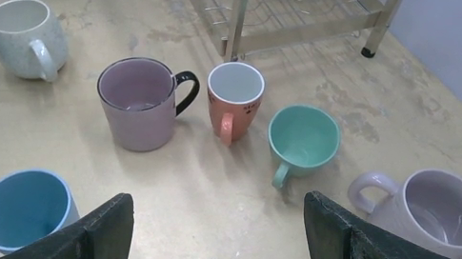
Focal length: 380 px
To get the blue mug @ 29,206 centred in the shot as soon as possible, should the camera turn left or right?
Left.

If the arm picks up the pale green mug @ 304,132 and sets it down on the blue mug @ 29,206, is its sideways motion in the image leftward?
Yes.

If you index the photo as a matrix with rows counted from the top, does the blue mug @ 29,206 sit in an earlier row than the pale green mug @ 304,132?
No.

